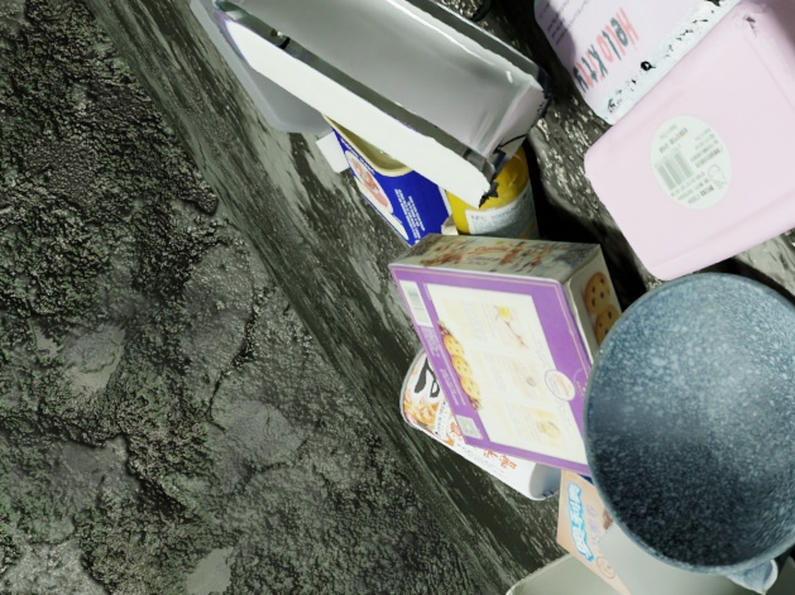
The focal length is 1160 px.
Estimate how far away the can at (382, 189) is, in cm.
86.8
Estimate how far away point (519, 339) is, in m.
0.681
